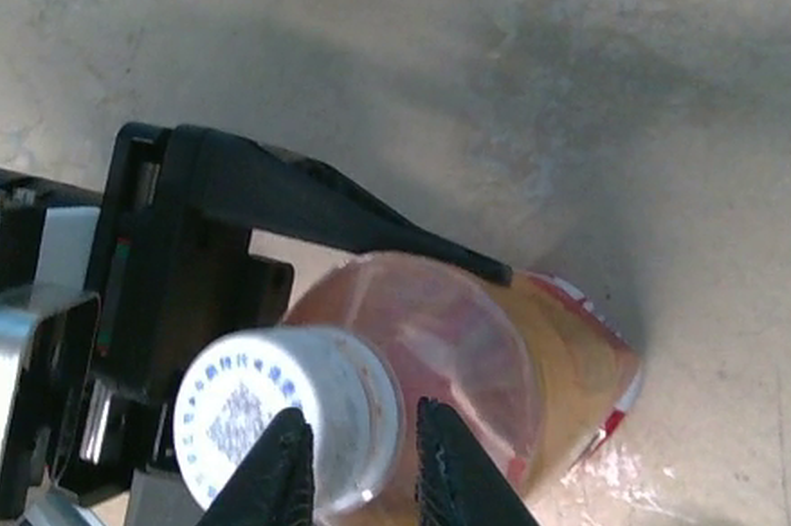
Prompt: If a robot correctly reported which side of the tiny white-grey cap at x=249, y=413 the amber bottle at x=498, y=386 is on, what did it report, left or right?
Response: right

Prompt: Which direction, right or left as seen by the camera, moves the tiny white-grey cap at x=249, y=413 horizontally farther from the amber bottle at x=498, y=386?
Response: left

